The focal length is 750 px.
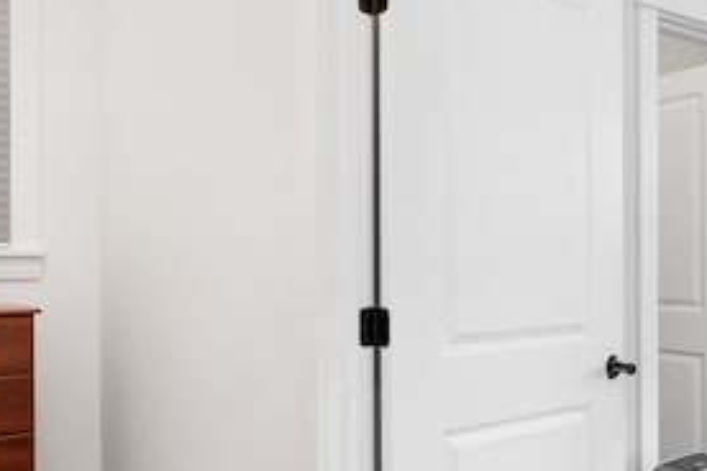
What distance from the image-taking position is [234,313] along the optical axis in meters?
2.01

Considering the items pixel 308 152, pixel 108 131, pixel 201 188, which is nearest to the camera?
pixel 308 152

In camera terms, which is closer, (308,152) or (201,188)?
(308,152)

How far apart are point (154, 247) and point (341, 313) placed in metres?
1.09

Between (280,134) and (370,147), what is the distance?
0.80 ft

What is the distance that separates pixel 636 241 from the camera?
2350mm

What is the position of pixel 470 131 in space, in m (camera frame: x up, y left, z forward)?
(0.25, -0.27, 1.85)

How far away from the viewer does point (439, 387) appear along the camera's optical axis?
5.76 feet

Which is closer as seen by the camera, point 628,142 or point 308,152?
point 308,152

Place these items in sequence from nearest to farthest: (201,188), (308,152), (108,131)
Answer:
1. (308,152)
2. (201,188)
3. (108,131)

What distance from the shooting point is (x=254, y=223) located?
1909mm

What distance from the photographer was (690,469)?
7.41ft

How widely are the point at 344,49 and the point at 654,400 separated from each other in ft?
4.94

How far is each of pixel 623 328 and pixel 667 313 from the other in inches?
42.9

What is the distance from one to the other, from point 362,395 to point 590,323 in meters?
0.81

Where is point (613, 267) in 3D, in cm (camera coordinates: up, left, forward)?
(-9, -74, 223)

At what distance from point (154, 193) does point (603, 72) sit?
1.45 m

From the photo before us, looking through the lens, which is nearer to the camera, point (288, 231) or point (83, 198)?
point (288, 231)

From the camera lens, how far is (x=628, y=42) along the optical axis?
7.81 ft

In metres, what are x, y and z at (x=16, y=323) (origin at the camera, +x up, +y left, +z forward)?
(-0.30, 1.14, 2.45)

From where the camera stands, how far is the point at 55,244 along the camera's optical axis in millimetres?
2923

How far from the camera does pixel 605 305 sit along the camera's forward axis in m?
2.20

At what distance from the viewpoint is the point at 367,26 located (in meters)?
1.68
